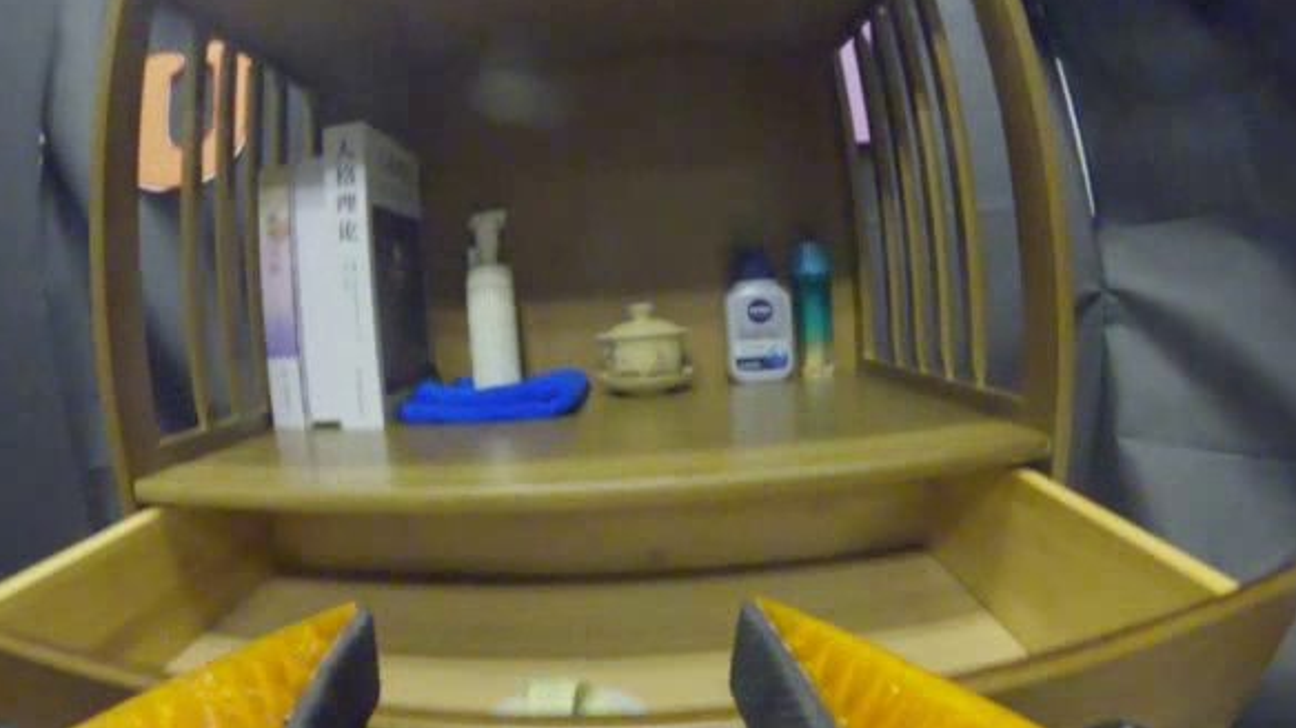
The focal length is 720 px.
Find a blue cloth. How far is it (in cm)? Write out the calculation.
Pixel: (495, 398)
Endpoints: (395, 409), (589, 390)
Size in the image = sqrt((589 - 395)^2 + (409 - 390)^2) = 195 px
True size ≈ 15.6 cm
Distance from the camera = focal length * true size / size in the image = 720 * 15.6 / 195 = 57.6 cm
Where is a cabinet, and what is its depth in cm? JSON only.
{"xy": [571, 191], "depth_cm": 66.6}
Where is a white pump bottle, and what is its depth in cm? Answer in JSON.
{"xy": [491, 298], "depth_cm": 63.0}
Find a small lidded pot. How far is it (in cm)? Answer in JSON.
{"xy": [646, 349], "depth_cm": 60.0}
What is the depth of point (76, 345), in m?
1.028
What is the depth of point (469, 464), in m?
0.414
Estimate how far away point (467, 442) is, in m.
0.473
